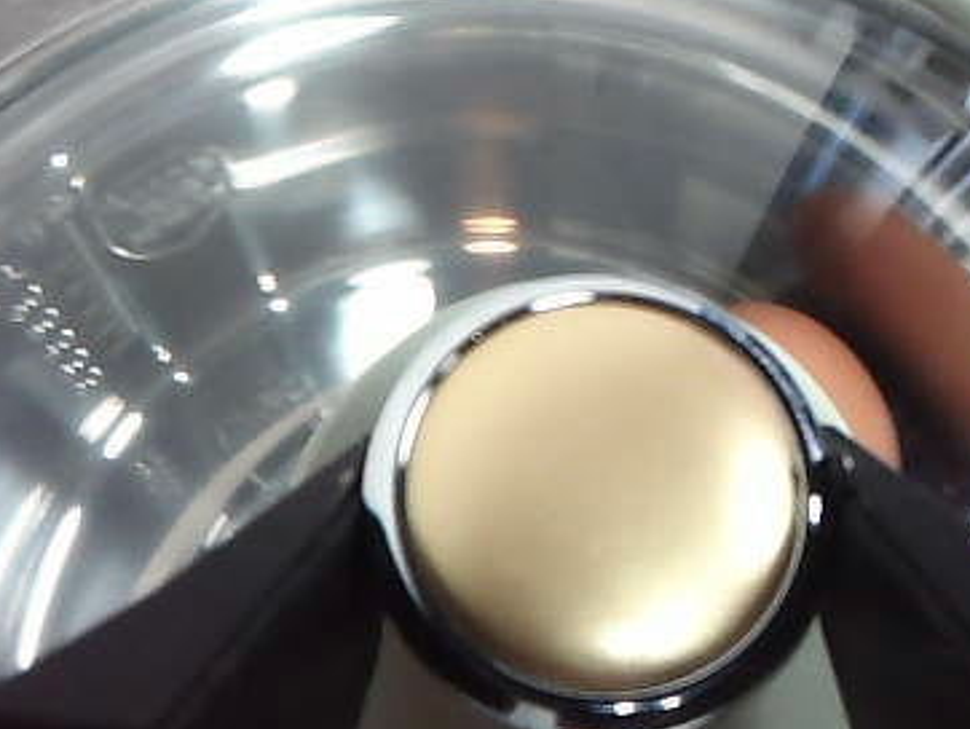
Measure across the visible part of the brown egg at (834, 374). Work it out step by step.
True span ≈ 3.9 cm
Opposite edges: (765, 303), (896, 438)
Apparent span = √((896 - 765)² + (438 - 303)²) = 188 px
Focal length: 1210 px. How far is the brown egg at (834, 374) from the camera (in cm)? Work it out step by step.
Depth = focal length × true span / apparent span = 1210 × 3.9 / 188 = 25.1 cm
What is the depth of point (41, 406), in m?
0.230
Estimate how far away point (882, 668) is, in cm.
10.3
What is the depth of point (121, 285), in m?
0.239
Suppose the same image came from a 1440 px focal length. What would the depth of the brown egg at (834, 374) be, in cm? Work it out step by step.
Depth = focal length × true span / apparent span = 1440 × 3.9 / 188 = 29.9 cm
